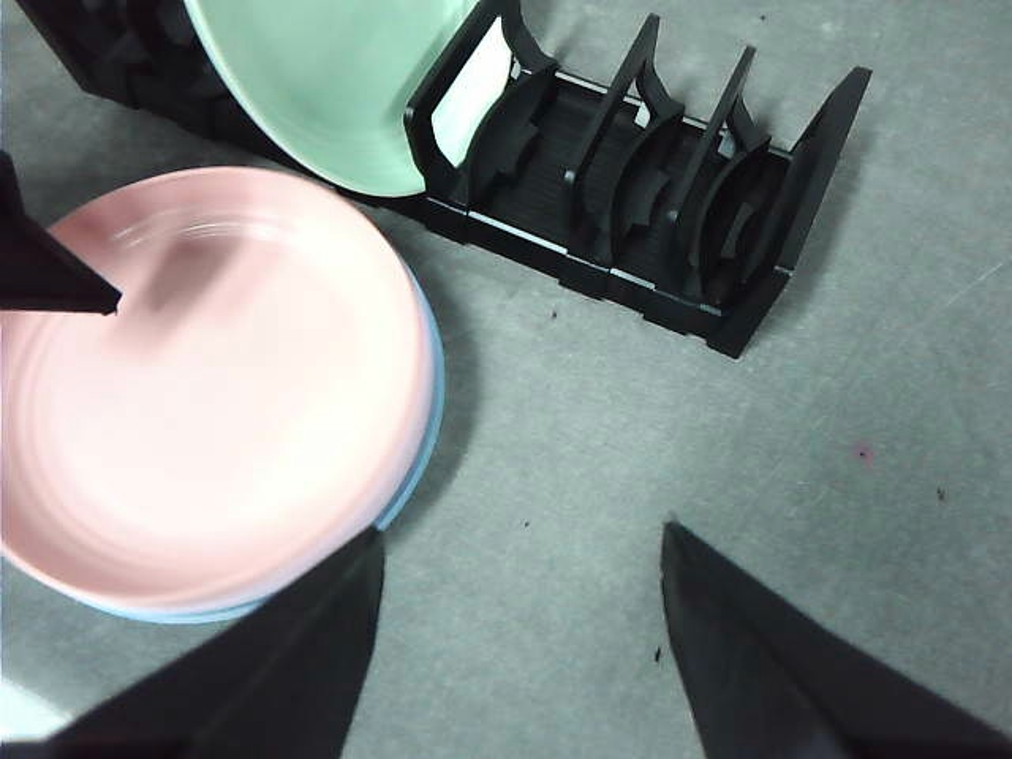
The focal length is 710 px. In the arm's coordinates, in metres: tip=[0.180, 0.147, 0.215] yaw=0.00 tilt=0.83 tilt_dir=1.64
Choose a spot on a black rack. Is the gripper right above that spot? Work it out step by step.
Black rack: at (675, 217)
Spot straight below the gripper: (552, 654)
Offset right in the picture ≈ 0.056 m
Offset up in the picture ≈ 0.163 m
Picture right, in the arm's axes = (cos(yaw), sin(yaw)) = (cos(0.00), sin(0.00)) = (1.000, 0.000)
Picture up, in the arm's axes = (-sin(yaw), cos(yaw)) = (0.000, 1.000)
Move = offset right × picture right + offset up × picture up = 0.056 × (1.000, 0.000) + 0.163 × (0.000, 1.000) = (0.056, 0.163) m
Target = tip + move = (0.180, 0.147) + (0.056, 0.163) = (0.236, 0.310) m
Distance to move = √(0.056² + 0.163²) = 0.172 m
Lined up (within 0.02 m)? 0.172 ≥ 0.02, so no
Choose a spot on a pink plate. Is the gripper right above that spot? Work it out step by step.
Pink plate: at (206, 438)
Spot straight below the gripper: (552, 654)
Offset right in the picture ≈ -0.157 m
Offset up in the picture ≈ 0.091 m
Picture right, in the arm's axes = (cos(yaw), sin(yaw)) = (cos(0.00), sin(0.00)) = (1.000, 0.000)
Picture up, in the arm's axes = (-sin(yaw), cos(yaw)) = (0.000, 1.000)
Move = offset right × picture right + offset up × picture up = -0.157 × (1.000, 0.000) + 0.091 × (0.000, 1.000) = (-0.157, 0.091) m
Target = tip + move = (0.180, 0.147) + (-0.157, 0.091) = (0.023, 0.238) m
Distance to move = √((-0.157)² + 0.091²) = 0.181 m
Lined up (within 0.02 m)? 0.181 ≥ 0.02, so no
